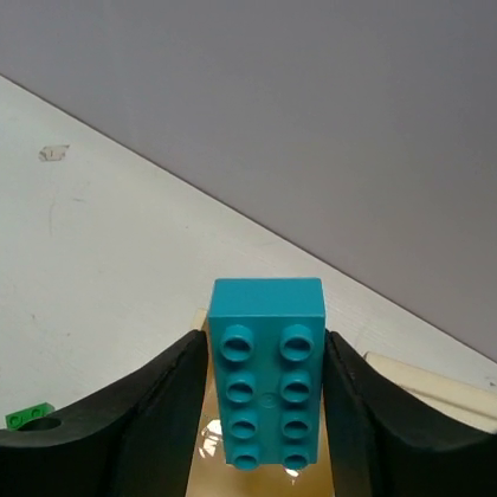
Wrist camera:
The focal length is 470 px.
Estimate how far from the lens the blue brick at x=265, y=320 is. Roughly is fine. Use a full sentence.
The blue brick at x=265, y=320 sits 0.13 metres from the camera.
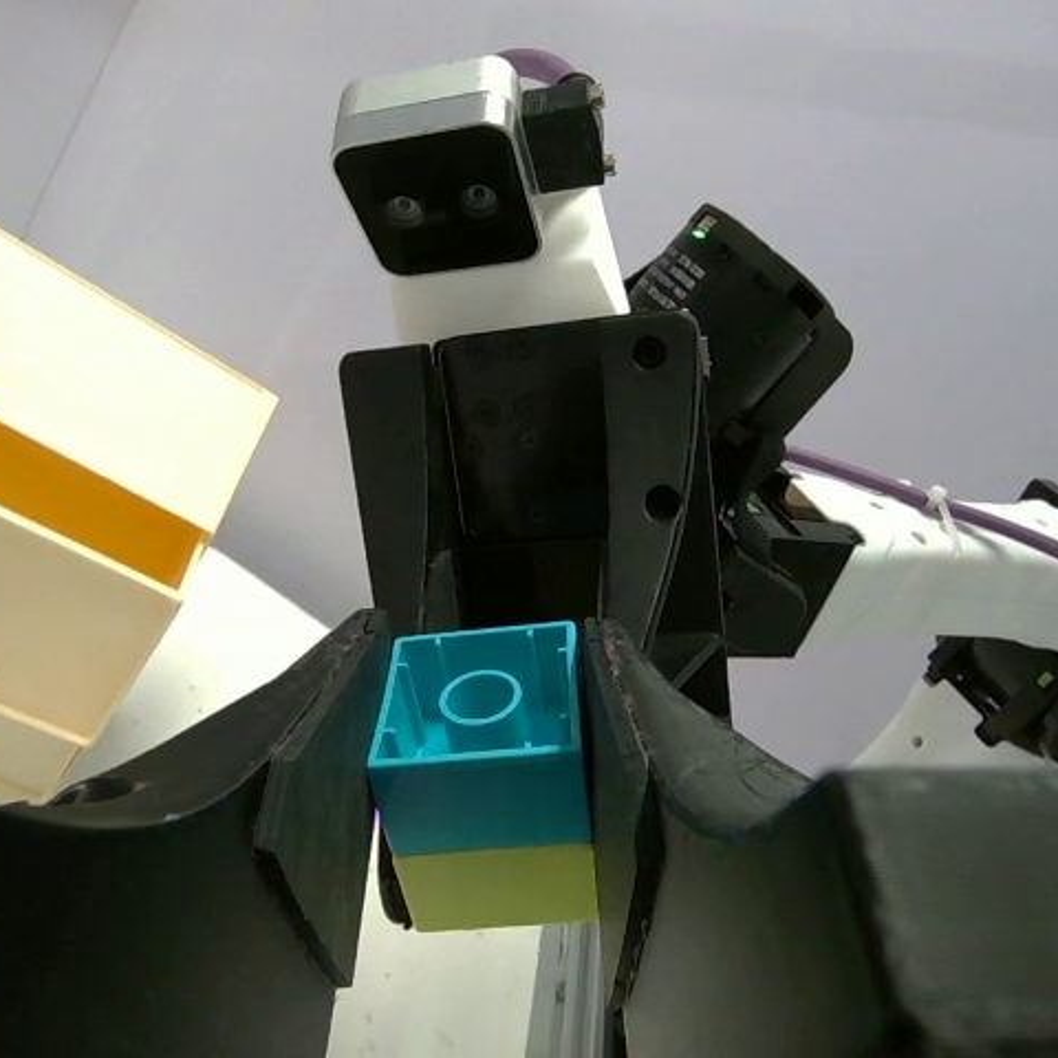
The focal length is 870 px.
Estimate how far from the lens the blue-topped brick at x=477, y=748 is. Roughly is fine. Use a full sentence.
The blue-topped brick at x=477, y=748 sits 0.13 metres from the camera.
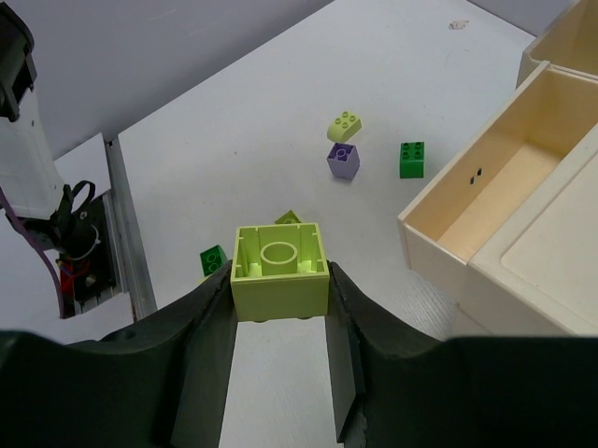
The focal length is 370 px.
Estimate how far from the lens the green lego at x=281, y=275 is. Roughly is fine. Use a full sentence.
The green lego at x=281, y=275 sits 0.12 metres from the camera.
